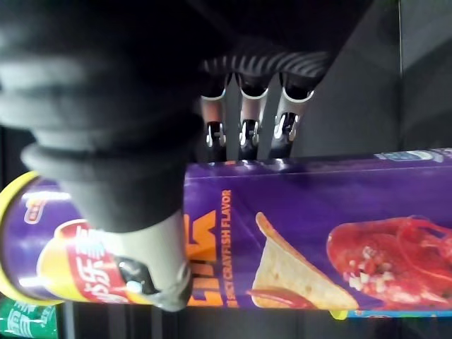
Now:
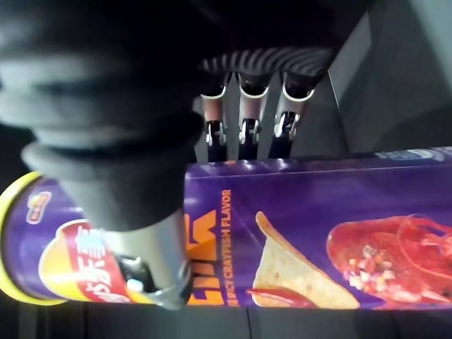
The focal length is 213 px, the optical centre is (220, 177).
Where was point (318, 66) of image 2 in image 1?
on the gripper
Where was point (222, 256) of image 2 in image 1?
moved
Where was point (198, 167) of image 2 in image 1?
on the gripper
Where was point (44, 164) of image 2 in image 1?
on the gripper
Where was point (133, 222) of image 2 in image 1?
on the gripper
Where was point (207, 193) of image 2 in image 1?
moved
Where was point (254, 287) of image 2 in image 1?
moved
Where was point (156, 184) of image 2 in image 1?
on the gripper
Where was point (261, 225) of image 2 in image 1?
moved
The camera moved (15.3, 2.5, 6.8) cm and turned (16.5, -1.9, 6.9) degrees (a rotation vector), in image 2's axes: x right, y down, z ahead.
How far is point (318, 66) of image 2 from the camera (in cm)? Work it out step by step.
In image 1: it moves with the camera, so can't triangulate
Depth ≈ 7.2 cm
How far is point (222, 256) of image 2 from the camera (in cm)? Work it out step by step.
In image 1: it moved, so can't triangulate
Depth ≈ 9.1 cm
